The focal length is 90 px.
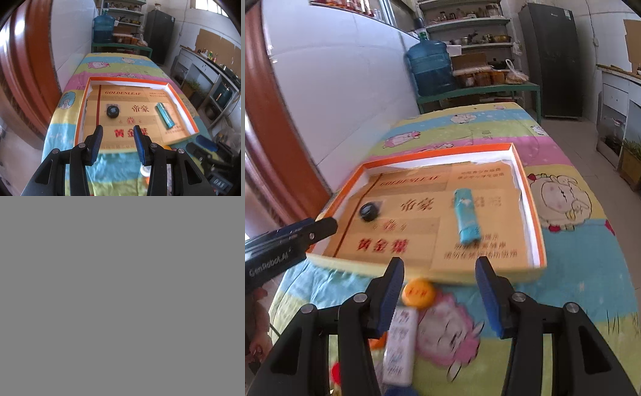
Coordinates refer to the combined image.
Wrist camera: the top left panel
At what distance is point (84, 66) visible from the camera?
42.7 cm

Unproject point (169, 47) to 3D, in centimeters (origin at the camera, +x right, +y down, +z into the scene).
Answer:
(132.2, -146.2, 185.0)

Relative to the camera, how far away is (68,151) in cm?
7.0

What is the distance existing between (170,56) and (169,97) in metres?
2.375

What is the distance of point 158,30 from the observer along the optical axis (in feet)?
4.973

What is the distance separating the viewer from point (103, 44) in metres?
0.976

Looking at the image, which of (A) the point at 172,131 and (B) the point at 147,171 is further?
(A) the point at 172,131

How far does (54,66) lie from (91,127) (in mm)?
203

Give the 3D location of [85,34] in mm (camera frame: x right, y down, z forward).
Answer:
(-254, -517, 522)

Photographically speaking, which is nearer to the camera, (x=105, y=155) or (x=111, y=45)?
(x=105, y=155)

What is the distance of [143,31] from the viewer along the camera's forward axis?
1665 millimetres

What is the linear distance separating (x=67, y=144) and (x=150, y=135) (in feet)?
0.608

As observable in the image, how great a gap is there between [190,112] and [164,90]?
0.141 meters

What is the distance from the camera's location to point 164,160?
0.182 feet

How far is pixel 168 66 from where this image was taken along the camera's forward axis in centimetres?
211.5

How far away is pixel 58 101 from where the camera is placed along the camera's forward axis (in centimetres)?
24.8

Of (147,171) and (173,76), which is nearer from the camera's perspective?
(147,171)

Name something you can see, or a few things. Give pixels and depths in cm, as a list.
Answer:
- black round cap (112,111): 21.6 cm
- orange-rimmed tray (128,79): 31.3 cm
